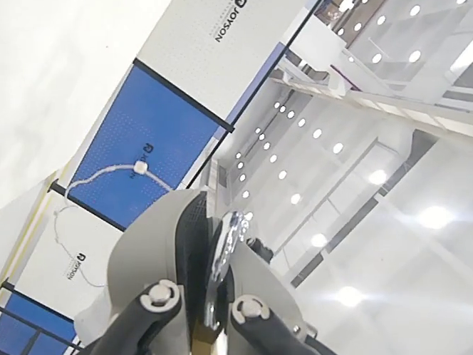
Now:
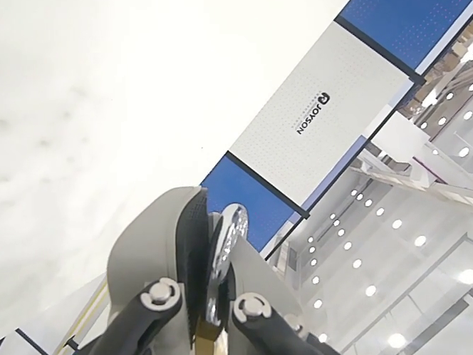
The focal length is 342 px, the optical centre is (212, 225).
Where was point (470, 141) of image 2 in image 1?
[382, 47]
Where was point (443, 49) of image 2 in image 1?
out of view
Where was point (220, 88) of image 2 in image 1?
out of view
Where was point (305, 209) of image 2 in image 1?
[229, 123]
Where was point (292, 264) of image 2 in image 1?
[222, 181]
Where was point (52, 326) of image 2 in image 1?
out of view
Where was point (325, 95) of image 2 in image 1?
out of view
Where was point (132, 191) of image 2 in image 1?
[33, 92]
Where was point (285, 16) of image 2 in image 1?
out of view
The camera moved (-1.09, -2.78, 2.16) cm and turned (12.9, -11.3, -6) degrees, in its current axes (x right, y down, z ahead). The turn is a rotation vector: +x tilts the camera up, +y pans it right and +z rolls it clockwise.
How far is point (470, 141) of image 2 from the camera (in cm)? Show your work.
Match in image 1: (382, 47)
Lens distortion: too large to triangulate
Depth ~ 1039.6 cm
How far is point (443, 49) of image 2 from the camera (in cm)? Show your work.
Match in image 1: out of view, so can't triangulate
Depth ~ 253.1 cm
